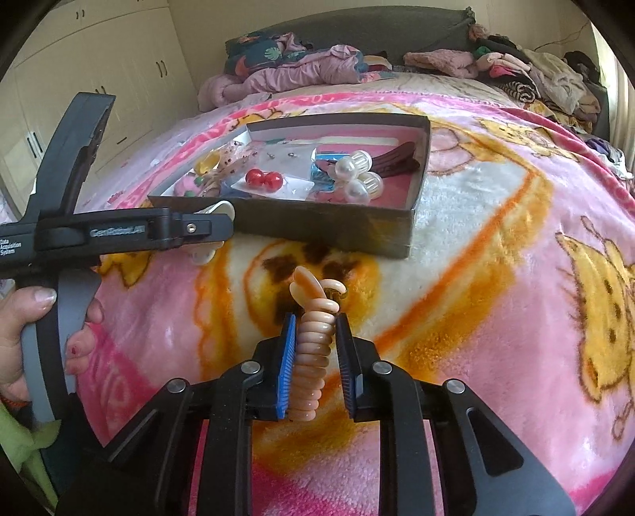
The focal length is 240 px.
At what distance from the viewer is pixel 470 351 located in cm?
10.1

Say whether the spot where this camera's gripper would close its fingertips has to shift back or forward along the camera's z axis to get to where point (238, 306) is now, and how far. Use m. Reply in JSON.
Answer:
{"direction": "forward", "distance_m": 0.029}

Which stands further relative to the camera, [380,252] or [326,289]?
[380,252]

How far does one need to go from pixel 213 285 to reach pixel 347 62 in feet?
3.989

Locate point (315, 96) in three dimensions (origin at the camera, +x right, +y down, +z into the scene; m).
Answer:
(0.002, -0.463, 0.574)

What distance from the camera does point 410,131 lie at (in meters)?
0.273

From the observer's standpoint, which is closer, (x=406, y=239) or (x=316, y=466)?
(x=316, y=466)

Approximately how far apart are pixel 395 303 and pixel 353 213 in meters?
0.059

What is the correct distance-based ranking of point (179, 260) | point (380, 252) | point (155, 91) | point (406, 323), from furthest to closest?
point (155, 91) → point (179, 260) → point (380, 252) → point (406, 323)

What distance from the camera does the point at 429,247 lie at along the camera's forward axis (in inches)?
6.07

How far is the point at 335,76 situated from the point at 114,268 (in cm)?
121.8

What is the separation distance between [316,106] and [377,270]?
544 millimetres

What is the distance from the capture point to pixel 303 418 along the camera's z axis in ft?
0.319

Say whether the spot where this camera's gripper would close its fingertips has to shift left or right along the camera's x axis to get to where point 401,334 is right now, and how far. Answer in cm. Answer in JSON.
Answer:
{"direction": "right", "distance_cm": 4.5}

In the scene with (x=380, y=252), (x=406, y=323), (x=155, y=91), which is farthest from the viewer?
(x=155, y=91)

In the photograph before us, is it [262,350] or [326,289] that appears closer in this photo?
[262,350]

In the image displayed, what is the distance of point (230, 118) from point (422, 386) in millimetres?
733

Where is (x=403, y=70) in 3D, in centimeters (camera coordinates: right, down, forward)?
(59.4, -128.9, 119.3)

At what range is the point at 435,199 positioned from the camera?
191mm

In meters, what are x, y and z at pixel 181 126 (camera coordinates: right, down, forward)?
(-0.755, -0.766, 1.076)

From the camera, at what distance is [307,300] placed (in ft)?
0.416

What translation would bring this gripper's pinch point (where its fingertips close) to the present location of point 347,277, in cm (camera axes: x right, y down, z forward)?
(1.9, -2.6, 2.5)

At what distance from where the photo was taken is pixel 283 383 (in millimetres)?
75

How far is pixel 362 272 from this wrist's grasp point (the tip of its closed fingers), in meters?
0.048

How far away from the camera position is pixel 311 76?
3.368 feet

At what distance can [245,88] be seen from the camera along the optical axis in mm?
1134

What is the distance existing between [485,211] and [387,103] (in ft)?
1.487
